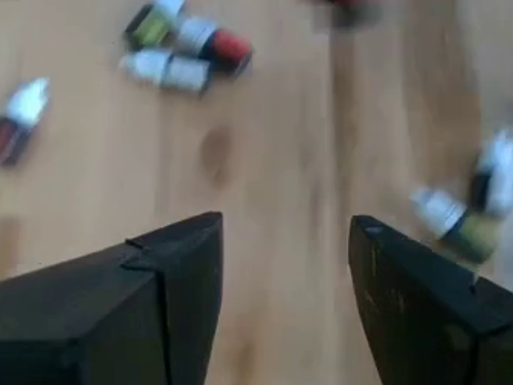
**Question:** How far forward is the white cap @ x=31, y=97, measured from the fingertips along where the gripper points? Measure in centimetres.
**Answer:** 15.1 cm.

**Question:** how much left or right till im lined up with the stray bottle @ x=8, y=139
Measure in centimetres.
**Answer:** 12.9 cm left.

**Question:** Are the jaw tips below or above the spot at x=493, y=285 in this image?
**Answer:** Above.

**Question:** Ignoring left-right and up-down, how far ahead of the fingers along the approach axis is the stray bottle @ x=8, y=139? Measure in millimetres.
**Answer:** 135 mm.

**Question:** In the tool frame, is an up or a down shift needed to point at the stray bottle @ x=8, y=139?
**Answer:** Down.

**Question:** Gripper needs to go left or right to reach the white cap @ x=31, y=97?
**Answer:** Left.

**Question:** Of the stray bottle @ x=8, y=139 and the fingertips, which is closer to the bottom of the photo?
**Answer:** The fingertips.

